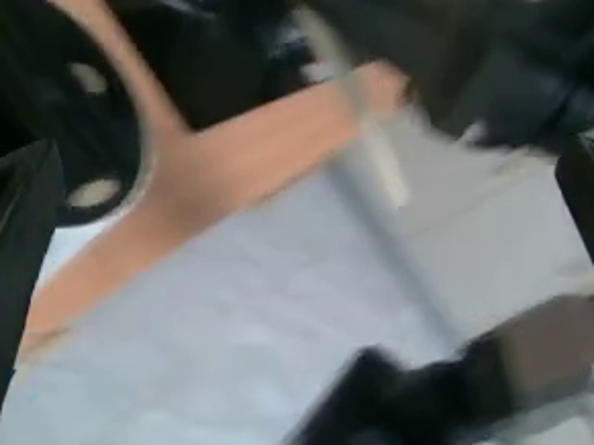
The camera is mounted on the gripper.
Ranking the spot at pixel column 101, row 99 and the spot at pixel column 403, row 329 by distance from the camera, which comes out farther?
[A] the spot at pixel column 403, row 329
[B] the spot at pixel column 101, row 99
A

Ranking the spot at pixel column 205, row 405 and the spot at pixel column 482, row 305 by distance from the camera, which comes out farther?
[A] the spot at pixel column 205, row 405
[B] the spot at pixel column 482, row 305
B

please estimate depth for the spot at pixel column 521, row 272
[A] 3.9 feet
[B] 8.2 feet
B

Tell me the distance from the viewpoint to the spot at pixel column 368, row 205.
[A] 4.2 feet
[B] 8.4 feet
[C] 16.7 feet
[D] 2.1 feet
B

I want to know how far the spot at pixel column 423, row 229 is from the camera.
[A] 8.5 feet
[B] 12.2 feet
[C] 17.6 feet
A

